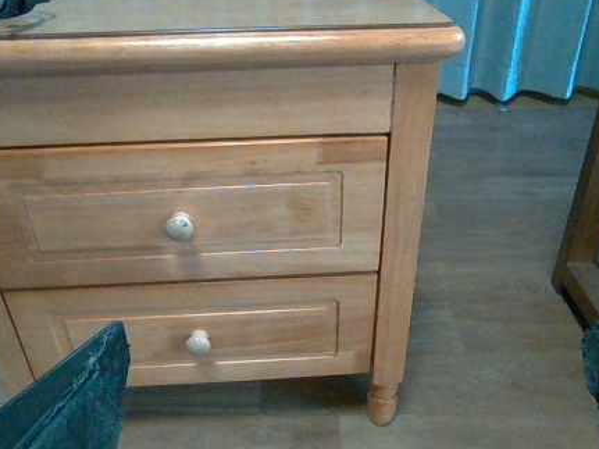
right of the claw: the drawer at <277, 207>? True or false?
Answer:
false
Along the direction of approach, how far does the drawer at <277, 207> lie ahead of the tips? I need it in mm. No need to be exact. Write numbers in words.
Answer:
three hundred sixty-six millimetres
